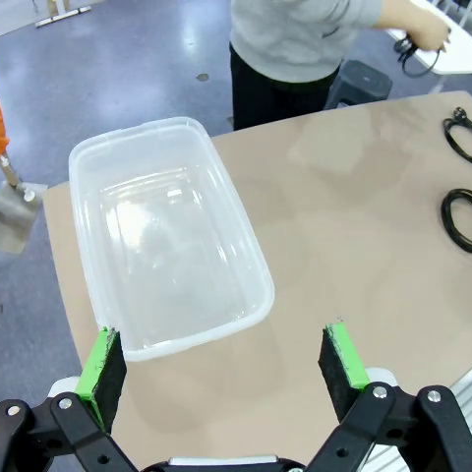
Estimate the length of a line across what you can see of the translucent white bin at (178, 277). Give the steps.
Physical span ≈ 21.3 cm
Edge pixels: (82, 261), (243, 209)
Span in pixels = √((243 − 82)² + (261 − 209)²) = 169 px
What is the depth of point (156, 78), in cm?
203.2
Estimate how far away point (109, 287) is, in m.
0.47
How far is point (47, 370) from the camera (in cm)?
125.1
